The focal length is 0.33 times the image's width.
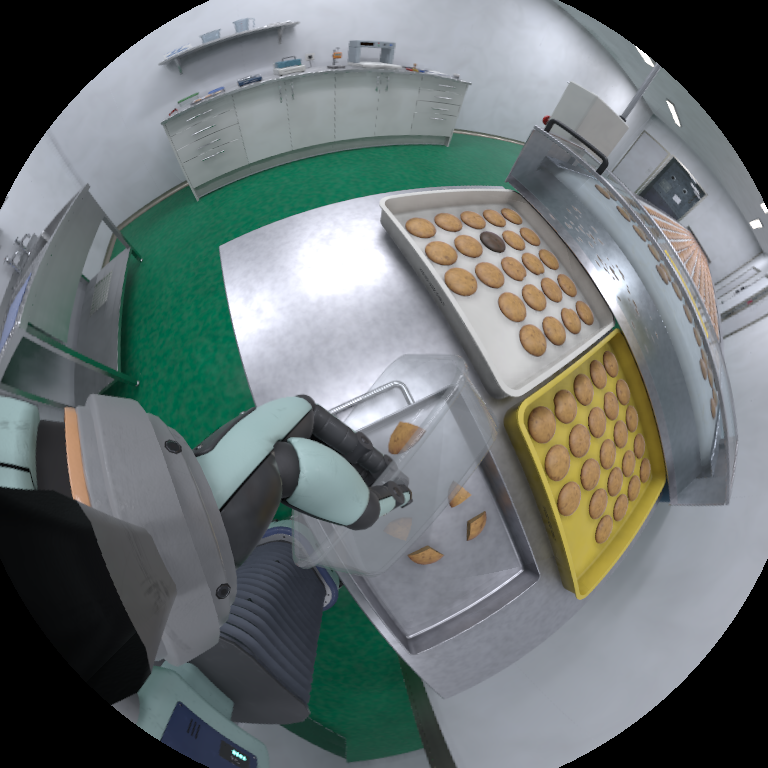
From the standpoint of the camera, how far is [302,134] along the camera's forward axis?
4.390 ft

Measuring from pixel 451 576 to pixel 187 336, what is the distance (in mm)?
1578

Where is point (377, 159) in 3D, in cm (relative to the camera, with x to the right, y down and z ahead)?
(-6.0, -206.8, 169.8)

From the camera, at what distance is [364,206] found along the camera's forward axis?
466mm

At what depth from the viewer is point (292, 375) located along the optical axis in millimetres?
360

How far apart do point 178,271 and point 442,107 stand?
9.249ft

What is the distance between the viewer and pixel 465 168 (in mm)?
1821

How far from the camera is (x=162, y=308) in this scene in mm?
1148

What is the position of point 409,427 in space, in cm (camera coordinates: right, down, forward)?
(2.5, 4.2, 24.3)

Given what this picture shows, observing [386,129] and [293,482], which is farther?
[386,129]

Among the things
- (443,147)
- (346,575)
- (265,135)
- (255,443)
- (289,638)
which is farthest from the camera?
(443,147)

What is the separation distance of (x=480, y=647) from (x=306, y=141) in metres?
2.99

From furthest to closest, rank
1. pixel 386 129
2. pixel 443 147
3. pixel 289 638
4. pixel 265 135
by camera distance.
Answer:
1. pixel 443 147
2. pixel 386 129
3. pixel 265 135
4. pixel 289 638

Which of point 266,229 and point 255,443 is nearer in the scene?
point 255,443

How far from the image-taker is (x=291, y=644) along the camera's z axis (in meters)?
0.32

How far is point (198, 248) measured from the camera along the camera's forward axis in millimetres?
1280

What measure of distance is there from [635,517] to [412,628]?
55.9 cm

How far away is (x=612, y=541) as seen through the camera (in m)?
0.33

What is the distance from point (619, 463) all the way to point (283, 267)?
0.82 m

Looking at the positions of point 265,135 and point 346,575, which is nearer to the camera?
point 346,575

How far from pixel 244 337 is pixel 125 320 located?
1.81m

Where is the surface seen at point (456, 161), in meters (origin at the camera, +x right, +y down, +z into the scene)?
(0.753, -2.310, 1.848)

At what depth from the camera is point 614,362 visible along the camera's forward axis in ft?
1.39
